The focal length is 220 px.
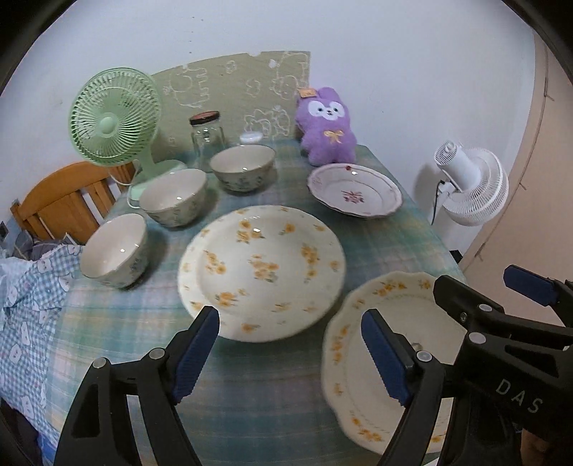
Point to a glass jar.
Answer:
(207, 136)

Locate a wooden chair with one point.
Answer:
[61, 201]

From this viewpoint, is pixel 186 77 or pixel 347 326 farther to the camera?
pixel 186 77

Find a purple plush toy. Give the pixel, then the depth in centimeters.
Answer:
[327, 122], 43.6 centimeters

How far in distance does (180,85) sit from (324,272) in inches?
22.90

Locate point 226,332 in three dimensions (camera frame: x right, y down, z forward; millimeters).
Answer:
(-62, 81, 201)

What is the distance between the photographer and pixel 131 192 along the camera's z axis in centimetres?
43.0

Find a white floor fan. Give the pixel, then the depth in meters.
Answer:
[472,183], 0.481 meters

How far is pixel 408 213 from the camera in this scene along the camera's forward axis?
37.0cm

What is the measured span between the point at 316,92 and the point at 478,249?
1208 millimetres

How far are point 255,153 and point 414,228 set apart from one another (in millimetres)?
337

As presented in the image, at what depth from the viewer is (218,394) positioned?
185 mm

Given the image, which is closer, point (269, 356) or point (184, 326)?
point (269, 356)

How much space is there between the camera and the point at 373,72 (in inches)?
16.70

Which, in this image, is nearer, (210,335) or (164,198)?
(210,335)

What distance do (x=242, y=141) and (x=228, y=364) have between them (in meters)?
0.438

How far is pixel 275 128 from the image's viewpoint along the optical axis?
54.7 centimetres

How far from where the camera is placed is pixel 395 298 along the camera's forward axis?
0.232m

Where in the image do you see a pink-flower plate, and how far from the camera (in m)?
(354, 195), 0.394 m

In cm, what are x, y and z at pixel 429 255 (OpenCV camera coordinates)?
(22.6, 0.8, 30.1)

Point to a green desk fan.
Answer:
(114,118)

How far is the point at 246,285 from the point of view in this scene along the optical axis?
0.269 m

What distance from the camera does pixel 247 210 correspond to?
324 millimetres
